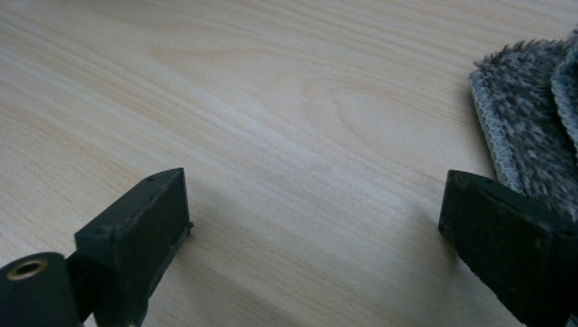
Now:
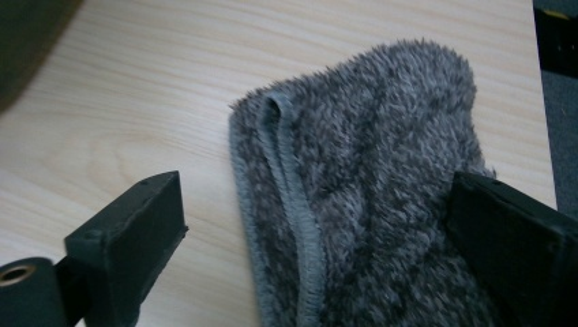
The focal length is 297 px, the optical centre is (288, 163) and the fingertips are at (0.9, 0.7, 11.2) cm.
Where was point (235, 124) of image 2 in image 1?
[483, 81]
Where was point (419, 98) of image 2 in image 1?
out of view
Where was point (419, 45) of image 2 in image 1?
out of view
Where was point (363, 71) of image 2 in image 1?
out of view
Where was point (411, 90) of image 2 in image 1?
out of view
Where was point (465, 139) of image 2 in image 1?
out of view
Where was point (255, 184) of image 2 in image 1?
[525, 150]
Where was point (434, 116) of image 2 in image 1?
out of view
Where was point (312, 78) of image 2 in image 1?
out of view
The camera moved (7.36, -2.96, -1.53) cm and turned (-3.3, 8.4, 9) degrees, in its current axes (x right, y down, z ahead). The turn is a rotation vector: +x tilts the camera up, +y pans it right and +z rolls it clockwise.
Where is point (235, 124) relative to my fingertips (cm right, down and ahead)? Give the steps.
Match in image 1: (483, 81)
Lens distortion: small
Without the rotation = (483, 81) rotated by (3.3, -8.4, -9) degrees = (414, 45)
Disparity in x = 414 - 235 = 179 px
Pixels from centre = 414 - 288 = 126 px
Depth = (focal length * move right - pixels from centre * move ahead) / disparity = (297 * 7.36 - 126 * (-1.53)) / 179 = (2185.92 - (-192.78)) / 179 = 2378.7 / 179 = 13.3 cm
Right of the camera = (x - centre x) * depth / focal length = (235 - 288) * 13.3 / 297 = -2.4 cm
Down from the camera = (y - centre y) * depth / focal length = (124 - 163) * 13.3 / 297 = -1.7 cm
Offset = (right, down, depth) - fingertips = (-2.4, -1.7, 13.3) - (0.9, 0.7, 11.2) = (-3.3, -2.4, 2.1) cm
Between the fingers? no
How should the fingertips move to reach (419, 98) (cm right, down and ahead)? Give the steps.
Match in image 1: out of view, so can't triangulate
Depth: about 11.8 cm
Right of the camera = (x - centre x) * depth / focal length = (419 - 288) * 11.8 / 297 = 5.2 cm
Down from the camera = (y - centre y) * depth / focal length = (98 - 163) * 11.8 / 297 = -2.6 cm
Offset = (right, down, depth) - fingertips = (5.2, -2.6, 11.8) - (0.9, 0.7, 11.2) = (4.3, -3.3, 0.6) cm
Between the fingers? no
